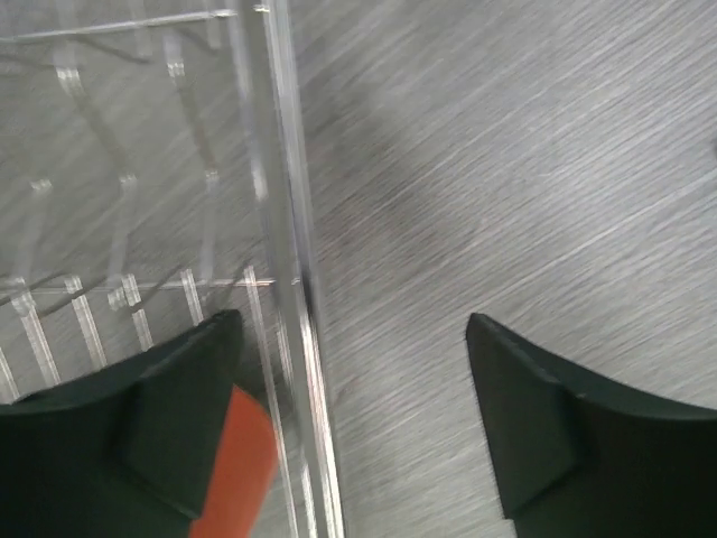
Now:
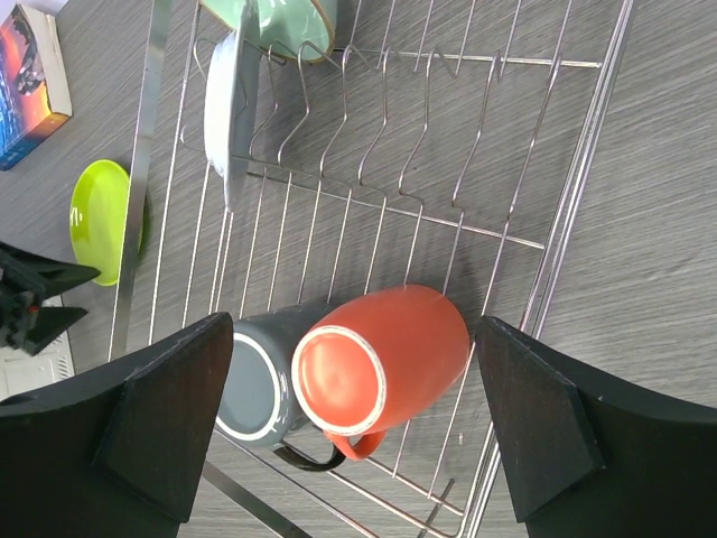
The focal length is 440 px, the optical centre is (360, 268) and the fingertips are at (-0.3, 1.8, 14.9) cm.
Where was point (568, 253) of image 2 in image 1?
[343, 263]
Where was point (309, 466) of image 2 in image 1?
out of view
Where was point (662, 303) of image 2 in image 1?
[464, 287]
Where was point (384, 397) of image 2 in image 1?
out of view
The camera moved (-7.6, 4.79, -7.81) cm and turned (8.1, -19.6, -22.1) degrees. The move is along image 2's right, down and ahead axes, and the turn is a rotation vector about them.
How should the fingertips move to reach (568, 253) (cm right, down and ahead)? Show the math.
In image 1: (343, 263)
Lens distortion: small
Without the rotation = (343, 263) rotated by (-8.1, 19.6, 22.1) degrees = (485, 349)
Shift in y = 349 - 253 = 96 px
Pixels from centre = 349 - 268 = 81 px
Depth = (focal length * move down - pixels from centre * move ahead) / shift = (440 * 4.79 - 81 * (-7.81)) / 96 = (2107.6 - (-632.61)) / 96 = 2740.21 / 96 = 28.5 cm
Right of the camera = (x - centre x) * depth / focal length = (568 - 360) * 28.5 / 440 = 13.5 cm
Down from the camera = (y - centre y) * depth / focal length = (253 - 268) * 28.5 / 440 = -1.0 cm
Offset = (right, down, depth) - fingertips = (13.5, -1.0, 28.5) - (-0.3, 1.8, 14.9) = (13.8, -2.8, 13.6) cm
Would the fingertips close on that exact spot? no
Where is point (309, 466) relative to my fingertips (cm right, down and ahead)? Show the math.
In image 1: out of view, so can't triangulate
Depth by eye ≈ 29.8 cm
Right of the camera = (x - centre x) * depth / focal length = (309 - 360) * 29.8 / 440 = -3.5 cm
Down from the camera = (y - centre y) * depth / focal length = (466 - 268) * 29.8 / 440 = 13.4 cm
Offset = (right, down, depth) - fingertips = (-3.5, 13.4, 29.8) - (-0.3, 1.8, 14.9) = (-3.2, 11.6, 14.9) cm
Would the fingertips close on that exact spot? no
